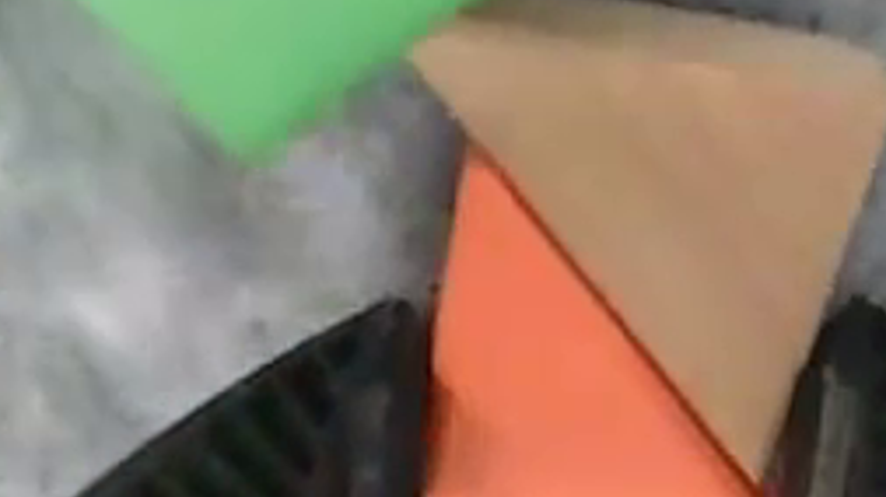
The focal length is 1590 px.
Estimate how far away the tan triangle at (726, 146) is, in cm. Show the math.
Actual size ≈ 2.3 cm
Endpoints: (579, 268), (852, 43)
Size in the image = √((852 - 579)² + (268 - 43)²) = 354 px
Depth = focal length × actual size / size in the image = 1590 × 2.3 / 354 = 10.3 cm
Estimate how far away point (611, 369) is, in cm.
10.7
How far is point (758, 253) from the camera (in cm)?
10.4
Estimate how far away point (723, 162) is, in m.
0.101
